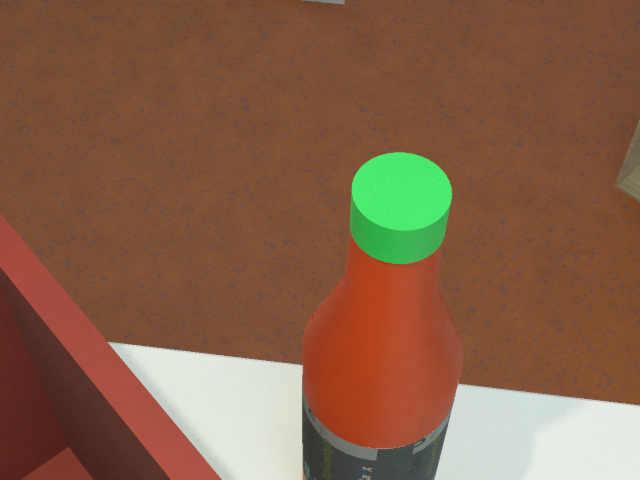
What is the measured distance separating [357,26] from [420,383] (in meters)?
1.70

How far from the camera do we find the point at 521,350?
62.28 inches

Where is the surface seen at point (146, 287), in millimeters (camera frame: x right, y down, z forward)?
(-272, 74, 1641)

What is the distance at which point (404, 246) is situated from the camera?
1.021ft

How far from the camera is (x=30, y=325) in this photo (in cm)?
38.8

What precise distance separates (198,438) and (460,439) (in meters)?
0.13

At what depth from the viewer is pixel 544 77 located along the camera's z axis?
75.71 inches

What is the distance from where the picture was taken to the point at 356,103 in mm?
1879

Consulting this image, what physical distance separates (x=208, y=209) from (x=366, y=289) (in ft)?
4.64

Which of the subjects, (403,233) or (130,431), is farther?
(130,431)

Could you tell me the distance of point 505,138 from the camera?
183.4 centimetres

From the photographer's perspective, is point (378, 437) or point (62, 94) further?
point (62, 94)

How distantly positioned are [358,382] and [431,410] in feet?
0.10

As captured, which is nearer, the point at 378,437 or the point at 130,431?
the point at 130,431

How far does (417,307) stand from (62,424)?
0.21 m

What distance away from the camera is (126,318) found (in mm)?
1607

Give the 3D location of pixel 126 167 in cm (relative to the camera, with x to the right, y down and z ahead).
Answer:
(-33.0, -12.4, 178.4)

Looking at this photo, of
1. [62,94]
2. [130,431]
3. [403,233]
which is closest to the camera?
[403,233]

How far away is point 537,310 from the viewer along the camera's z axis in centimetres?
162.4

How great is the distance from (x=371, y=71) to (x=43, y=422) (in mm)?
1516

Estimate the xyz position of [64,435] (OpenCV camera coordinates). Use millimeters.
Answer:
(-121, 93, 497)

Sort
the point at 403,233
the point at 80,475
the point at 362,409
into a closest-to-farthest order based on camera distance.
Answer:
the point at 403,233
the point at 362,409
the point at 80,475

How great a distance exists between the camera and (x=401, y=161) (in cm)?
32.0
